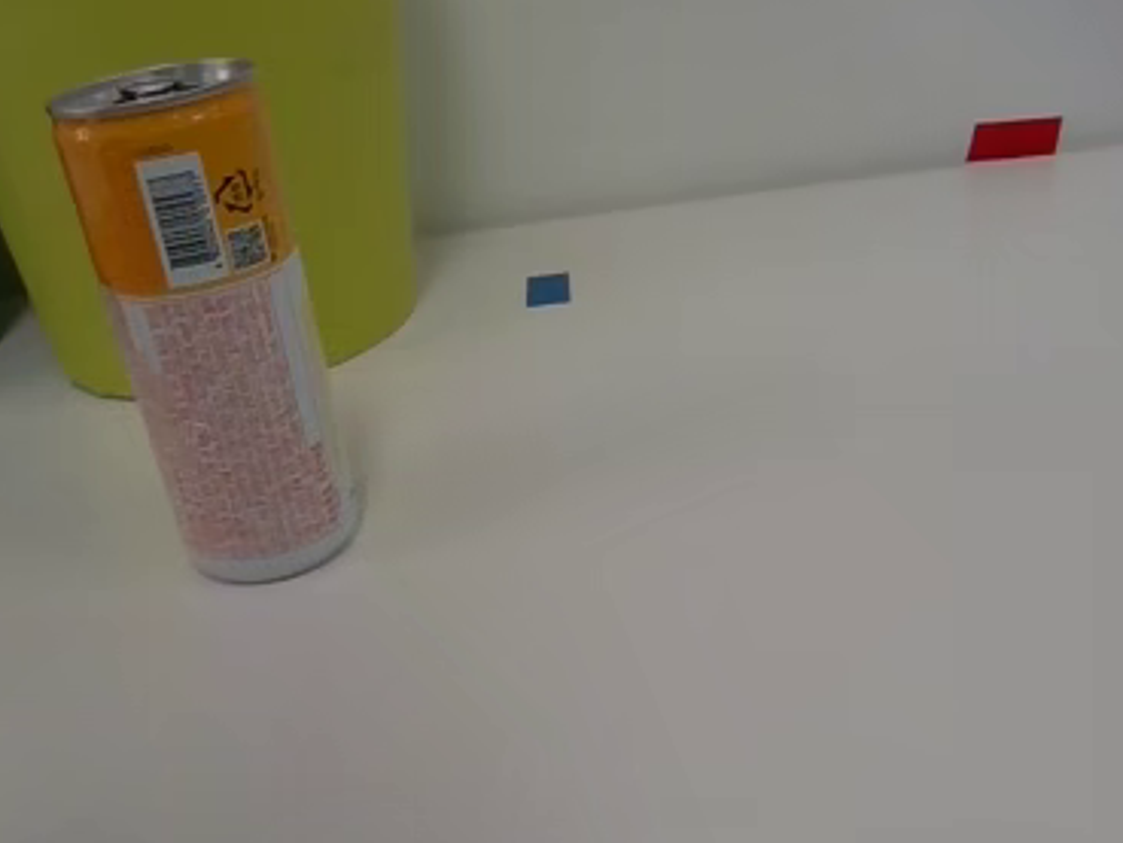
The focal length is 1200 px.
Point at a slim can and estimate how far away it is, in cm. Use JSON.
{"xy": [181, 214], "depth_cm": 28.3}
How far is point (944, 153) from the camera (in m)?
0.600
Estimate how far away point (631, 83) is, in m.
0.579
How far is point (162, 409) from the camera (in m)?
0.315
